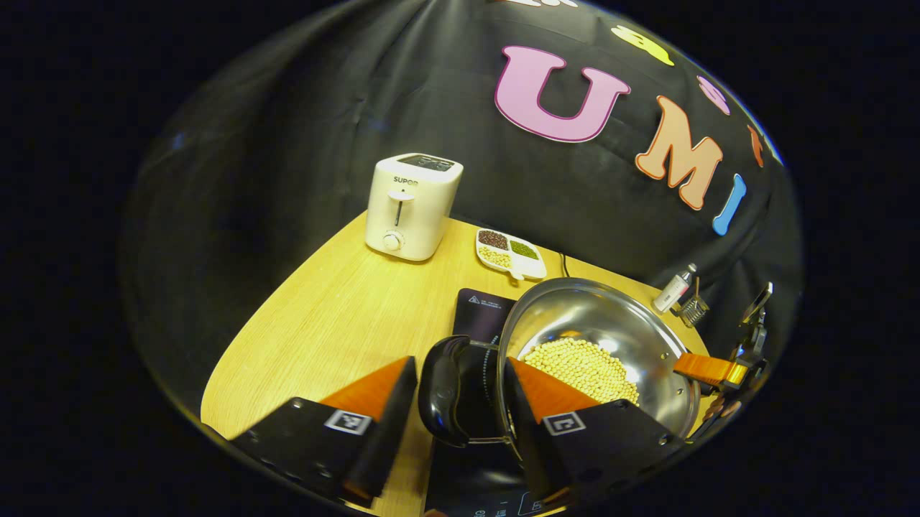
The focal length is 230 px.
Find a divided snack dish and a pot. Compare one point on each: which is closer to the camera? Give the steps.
Divided snack dish: pixel (511, 253), depth ≈ 47.1 cm
Pot: pixel (618, 337), depth ≈ 22.0 cm
Depths: 22.0 < 47.1
Closer to the camera: pot
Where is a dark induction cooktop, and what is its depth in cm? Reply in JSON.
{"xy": [483, 314], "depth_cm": 24.3}
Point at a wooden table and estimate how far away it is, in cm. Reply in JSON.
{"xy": [338, 316], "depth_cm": 22.0}
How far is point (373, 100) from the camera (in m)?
0.374
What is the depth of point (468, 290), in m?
0.270
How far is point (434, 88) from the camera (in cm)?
36.2
